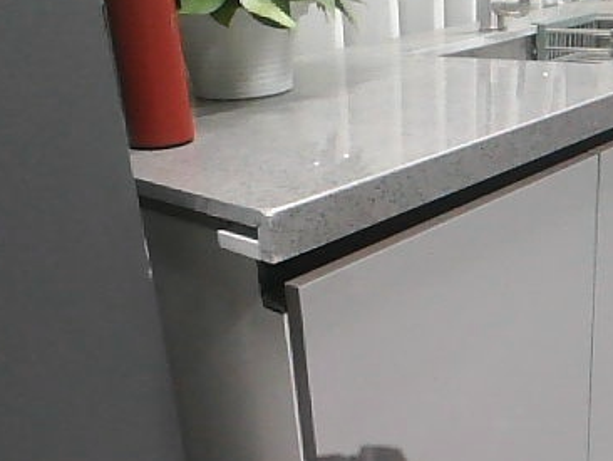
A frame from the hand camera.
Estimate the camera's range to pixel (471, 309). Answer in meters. around 0.87 m
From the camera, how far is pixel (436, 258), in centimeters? around 81 cm
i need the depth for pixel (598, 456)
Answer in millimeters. around 1198 mm
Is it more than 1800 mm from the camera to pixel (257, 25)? no
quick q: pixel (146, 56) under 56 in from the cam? yes
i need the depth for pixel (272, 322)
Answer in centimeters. around 71 cm
